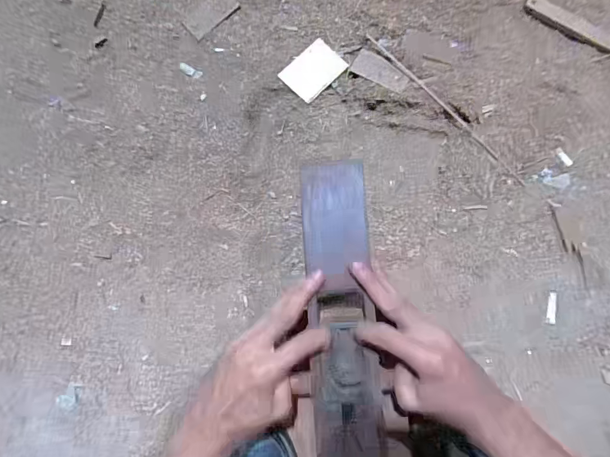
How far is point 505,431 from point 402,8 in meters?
0.49

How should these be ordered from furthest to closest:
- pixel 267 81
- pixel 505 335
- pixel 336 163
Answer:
pixel 267 81
pixel 505 335
pixel 336 163

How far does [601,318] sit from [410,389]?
28.6 centimetres

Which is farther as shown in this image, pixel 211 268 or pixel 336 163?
pixel 211 268

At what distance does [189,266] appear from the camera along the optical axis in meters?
0.52

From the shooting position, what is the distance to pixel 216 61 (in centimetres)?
53.9

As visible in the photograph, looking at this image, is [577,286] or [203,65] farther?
[203,65]

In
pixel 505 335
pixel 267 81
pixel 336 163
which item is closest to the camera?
pixel 336 163

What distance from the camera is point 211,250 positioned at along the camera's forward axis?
523 millimetres

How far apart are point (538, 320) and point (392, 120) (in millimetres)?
300

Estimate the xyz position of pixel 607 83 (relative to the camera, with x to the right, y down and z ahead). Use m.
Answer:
(0.378, -0.182, 0.509)

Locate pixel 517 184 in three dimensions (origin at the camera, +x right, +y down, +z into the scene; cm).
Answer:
(26.3, -5.5, 50.5)

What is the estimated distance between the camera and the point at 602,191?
49.7 cm

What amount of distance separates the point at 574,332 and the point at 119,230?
0.57m

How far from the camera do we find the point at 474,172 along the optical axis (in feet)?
1.66

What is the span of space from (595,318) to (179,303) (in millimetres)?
500

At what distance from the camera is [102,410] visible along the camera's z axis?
1.603ft

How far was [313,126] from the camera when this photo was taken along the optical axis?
52.9 cm

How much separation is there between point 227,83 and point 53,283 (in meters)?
0.34

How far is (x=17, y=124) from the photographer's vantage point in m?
0.52

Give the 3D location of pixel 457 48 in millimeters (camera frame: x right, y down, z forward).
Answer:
(195, -230, 520)

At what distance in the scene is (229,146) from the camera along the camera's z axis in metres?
0.53
